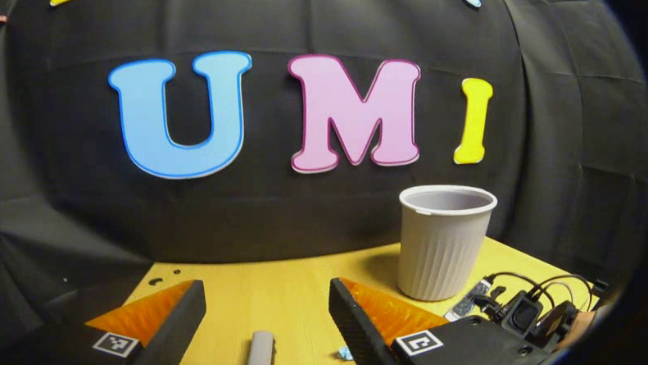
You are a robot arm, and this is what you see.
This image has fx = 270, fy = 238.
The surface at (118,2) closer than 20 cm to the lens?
nope
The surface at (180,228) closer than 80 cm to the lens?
yep
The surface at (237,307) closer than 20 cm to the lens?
nope
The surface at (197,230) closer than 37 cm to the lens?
nope
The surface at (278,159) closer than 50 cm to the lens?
nope
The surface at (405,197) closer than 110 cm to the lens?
yep
